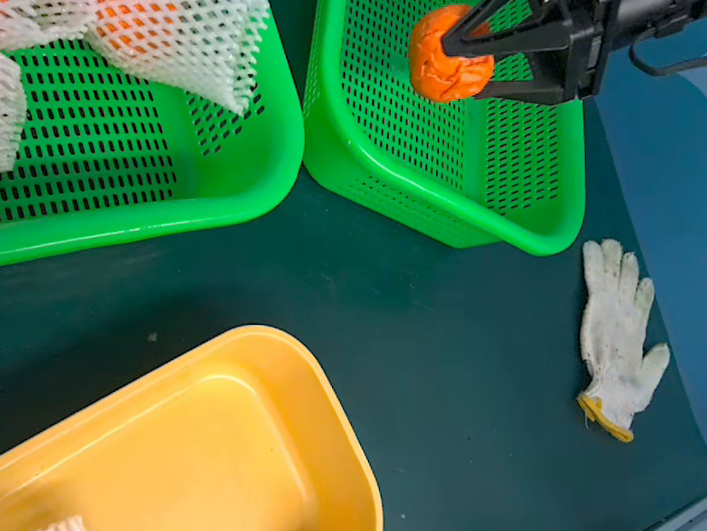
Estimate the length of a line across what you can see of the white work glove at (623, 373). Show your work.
Actual size ≈ 20.0 cm
Edges: (621, 440), (628, 253)
Apparent size = sqrt((628 - 621)^2 + (440 - 253)^2) = 187 px
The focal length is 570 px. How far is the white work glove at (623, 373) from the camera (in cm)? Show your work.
Distance = focal length * actual size / apparent size = 570 * 20.0 / 187 = 61.0 cm
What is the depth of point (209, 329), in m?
0.390
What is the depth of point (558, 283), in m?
0.592
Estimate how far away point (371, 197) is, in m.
0.448
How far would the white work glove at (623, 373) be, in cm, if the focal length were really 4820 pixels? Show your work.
Distance = focal length * actual size / apparent size = 4820 * 20.0 / 187 = 515.5 cm
